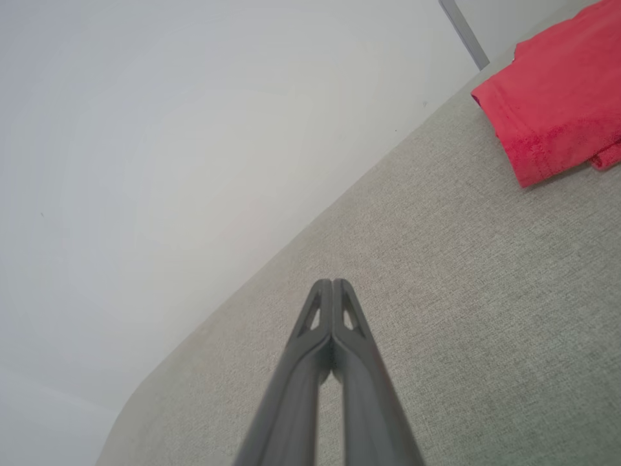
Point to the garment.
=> [594, 83]
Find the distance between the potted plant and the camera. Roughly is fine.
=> no potted plant visible
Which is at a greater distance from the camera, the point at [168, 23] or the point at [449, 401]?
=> the point at [168, 23]
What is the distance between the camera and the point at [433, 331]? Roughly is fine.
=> 0.19 m
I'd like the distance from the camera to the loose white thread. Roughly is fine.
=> not in frame
